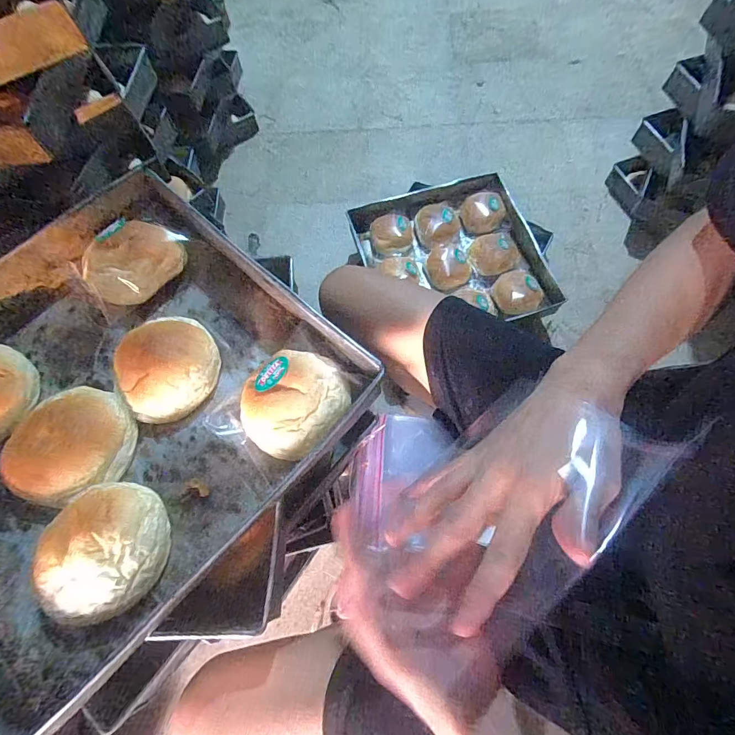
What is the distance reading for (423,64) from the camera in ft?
4.238

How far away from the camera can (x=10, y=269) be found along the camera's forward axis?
0.440m

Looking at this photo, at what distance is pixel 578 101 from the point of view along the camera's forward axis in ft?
3.976

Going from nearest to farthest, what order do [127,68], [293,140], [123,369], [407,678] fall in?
1. [407,678]
2. [123,369]
3. [127,68]
4. [293,140]

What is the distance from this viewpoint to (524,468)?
24.4cm

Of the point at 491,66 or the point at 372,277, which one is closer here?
the point at 372,277

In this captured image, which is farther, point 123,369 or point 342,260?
point 342,260

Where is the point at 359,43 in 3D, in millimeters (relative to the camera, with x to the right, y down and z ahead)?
(-27, -1107, 1365)

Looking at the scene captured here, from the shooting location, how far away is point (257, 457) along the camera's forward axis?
1.247 feet

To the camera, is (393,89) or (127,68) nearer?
(127,68)

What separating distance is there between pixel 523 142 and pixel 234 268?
1.072m

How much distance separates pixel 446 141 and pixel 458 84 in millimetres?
235

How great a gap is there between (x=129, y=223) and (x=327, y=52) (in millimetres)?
1237

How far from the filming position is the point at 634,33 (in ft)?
4.536

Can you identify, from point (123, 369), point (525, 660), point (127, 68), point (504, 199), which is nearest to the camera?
point (525, 660)

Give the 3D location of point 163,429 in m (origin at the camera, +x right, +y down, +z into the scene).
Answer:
(-0.211, 0.064, 0.413)

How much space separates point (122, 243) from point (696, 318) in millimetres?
551

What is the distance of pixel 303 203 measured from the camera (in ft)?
3.666

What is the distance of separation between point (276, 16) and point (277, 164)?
73.3 cm

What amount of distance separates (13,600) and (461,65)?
1625 millimetres

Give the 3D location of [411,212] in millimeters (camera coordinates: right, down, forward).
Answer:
(110, -388, 997)

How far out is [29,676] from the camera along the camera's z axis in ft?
1.065

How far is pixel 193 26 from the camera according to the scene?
3.164 feet
